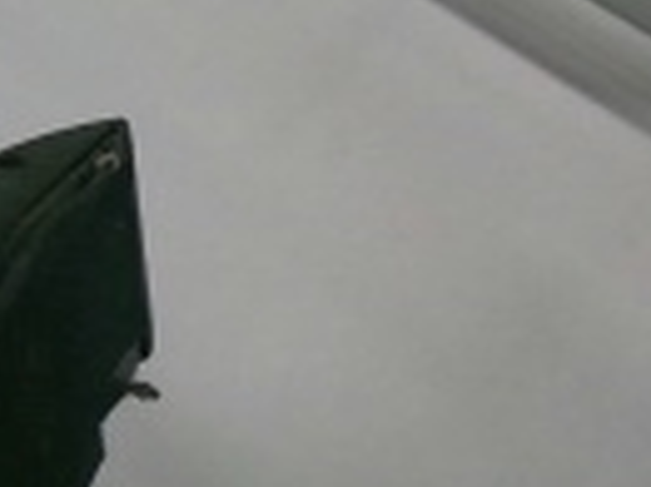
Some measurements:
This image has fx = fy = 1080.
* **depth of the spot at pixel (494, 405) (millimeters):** 175
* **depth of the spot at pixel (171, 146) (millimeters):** 199
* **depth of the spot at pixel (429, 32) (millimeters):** 194
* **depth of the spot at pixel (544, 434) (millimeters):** 172
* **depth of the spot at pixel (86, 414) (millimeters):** 89
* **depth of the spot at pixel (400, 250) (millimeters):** 185
